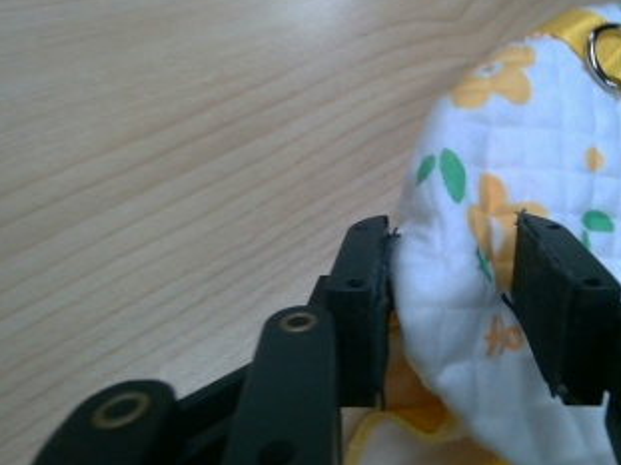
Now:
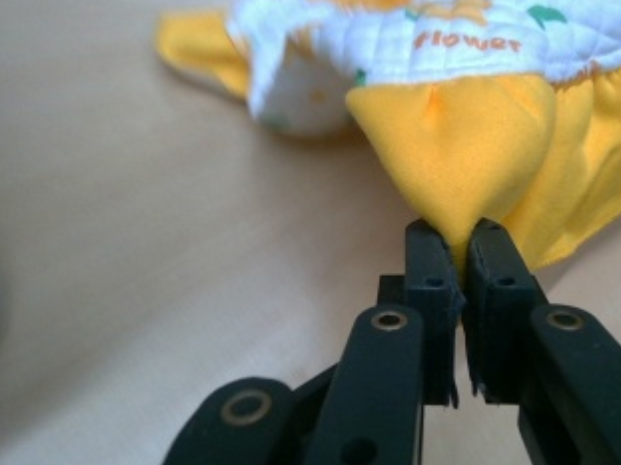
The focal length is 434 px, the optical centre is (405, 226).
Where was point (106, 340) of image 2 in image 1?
out of view
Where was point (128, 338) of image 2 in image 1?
out of view
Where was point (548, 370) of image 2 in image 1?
on the gripper
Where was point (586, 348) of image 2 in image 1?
on the gripper
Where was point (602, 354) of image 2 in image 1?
on the gripper
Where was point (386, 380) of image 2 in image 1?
on the gripper
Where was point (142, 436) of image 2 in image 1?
out of view
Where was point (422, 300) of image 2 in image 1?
on the gripper
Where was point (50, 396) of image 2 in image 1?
out of view
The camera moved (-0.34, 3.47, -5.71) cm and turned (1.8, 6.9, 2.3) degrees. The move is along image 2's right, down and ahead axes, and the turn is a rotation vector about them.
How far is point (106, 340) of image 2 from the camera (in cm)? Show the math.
Match in image 1: out of view, so can't triangulate
Estimated depth ≈ 14.2 cm
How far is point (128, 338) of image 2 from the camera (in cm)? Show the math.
Match in image 1: out of view, so can't triangulate
Estimated depth ≈ 14.4 cm
